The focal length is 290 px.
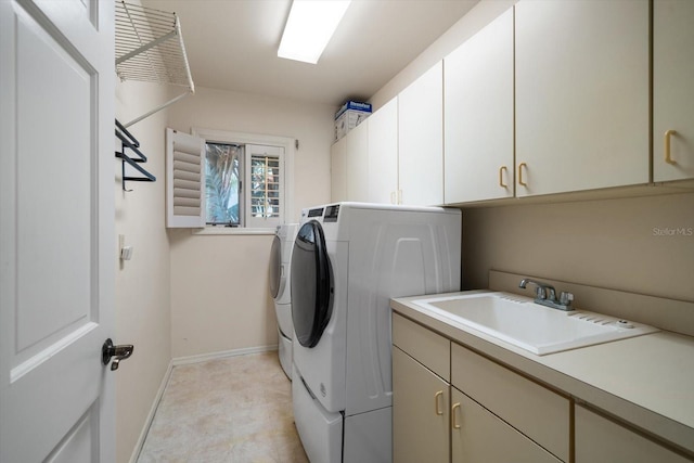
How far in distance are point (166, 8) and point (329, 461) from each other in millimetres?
2764

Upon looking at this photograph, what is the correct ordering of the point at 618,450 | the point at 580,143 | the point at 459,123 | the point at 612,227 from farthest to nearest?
the point at 459,123 → the point at 612,227 → the point at 580,143 → the point at 618,450

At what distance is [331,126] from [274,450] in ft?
9.98

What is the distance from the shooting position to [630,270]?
1171 millimetres

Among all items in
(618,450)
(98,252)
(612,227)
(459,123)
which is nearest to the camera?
(618,450)

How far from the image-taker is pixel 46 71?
0.58 meters

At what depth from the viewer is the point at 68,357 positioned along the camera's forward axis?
634 millimetres

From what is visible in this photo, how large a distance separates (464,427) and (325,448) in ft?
2.23

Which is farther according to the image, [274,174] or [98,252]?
[274,174]

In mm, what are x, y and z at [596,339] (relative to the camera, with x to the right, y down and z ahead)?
(790, 343, 933)

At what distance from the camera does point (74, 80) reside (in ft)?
2.24

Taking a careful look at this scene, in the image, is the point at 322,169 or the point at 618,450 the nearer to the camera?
the point at 618,450

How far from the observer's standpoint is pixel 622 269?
1194mm

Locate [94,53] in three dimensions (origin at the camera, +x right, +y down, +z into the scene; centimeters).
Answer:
(-65, -46, 76)

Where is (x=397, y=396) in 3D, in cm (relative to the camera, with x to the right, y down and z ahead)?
(24, 80, 143)

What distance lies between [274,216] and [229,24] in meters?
1.76

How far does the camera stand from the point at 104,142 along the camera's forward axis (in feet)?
2.65

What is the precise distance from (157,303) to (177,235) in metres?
0.78

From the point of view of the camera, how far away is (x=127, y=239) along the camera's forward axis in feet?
5.23

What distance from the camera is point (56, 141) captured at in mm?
611

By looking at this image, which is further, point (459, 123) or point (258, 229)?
point (258, 229)

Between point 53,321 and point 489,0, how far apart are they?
244 cm

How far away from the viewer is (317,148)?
339 cm
